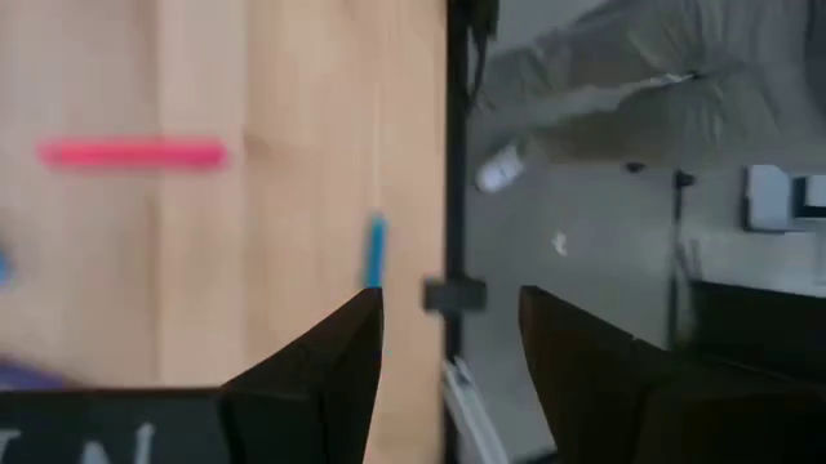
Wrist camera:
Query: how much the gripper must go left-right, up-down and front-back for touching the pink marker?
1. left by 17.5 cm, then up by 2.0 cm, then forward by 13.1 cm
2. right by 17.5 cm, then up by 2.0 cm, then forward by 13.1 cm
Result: 1. left by 17.5 cm, then up by 2.0 cm, then forward by 13.1 cm
